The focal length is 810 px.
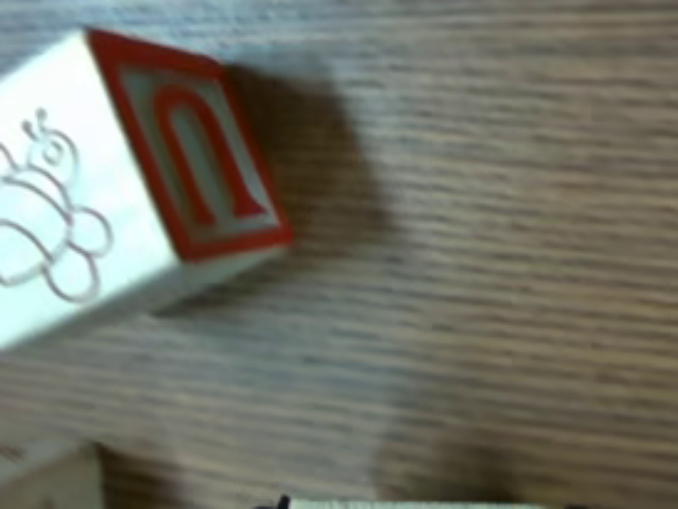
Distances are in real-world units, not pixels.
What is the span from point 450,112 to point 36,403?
8.7cm

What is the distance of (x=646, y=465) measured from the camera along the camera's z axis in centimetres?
10.3

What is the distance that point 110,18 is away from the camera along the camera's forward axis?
0.127 meters

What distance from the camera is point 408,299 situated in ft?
0.372

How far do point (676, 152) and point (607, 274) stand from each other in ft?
0.058

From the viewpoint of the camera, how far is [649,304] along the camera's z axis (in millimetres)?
100

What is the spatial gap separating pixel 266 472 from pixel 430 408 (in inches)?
1.15

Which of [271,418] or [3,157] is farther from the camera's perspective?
[271,418]

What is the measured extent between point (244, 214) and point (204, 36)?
3.1 centimetres

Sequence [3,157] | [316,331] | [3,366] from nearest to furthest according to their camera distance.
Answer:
[3,157] → [316,331] → [3,366]

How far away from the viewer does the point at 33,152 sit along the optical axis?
0.318ft

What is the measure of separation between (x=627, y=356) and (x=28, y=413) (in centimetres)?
10.0

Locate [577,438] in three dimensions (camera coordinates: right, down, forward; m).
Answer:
(0.032, 0.025, 0.106)

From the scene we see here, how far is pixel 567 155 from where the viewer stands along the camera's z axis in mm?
102

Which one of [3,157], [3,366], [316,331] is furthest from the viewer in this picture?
[3,366]

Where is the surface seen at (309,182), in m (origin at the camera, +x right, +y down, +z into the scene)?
(-0.004, -0.010, 0.117)

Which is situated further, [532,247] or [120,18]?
[120,18]

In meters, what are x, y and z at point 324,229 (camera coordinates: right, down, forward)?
(-0.002, -0.004, 0.117)

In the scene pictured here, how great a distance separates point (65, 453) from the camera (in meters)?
0.134

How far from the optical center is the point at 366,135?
11.3 centimetres

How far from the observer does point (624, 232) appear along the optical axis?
0.100 metres

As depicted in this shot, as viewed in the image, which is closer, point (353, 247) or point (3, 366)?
point (353, 247)

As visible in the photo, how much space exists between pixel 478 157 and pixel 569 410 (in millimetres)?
36
